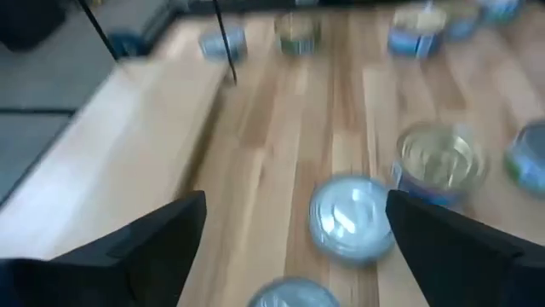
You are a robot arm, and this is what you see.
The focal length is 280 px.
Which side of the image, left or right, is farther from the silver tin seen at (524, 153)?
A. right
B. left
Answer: B
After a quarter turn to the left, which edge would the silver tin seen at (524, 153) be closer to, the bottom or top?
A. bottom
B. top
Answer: B
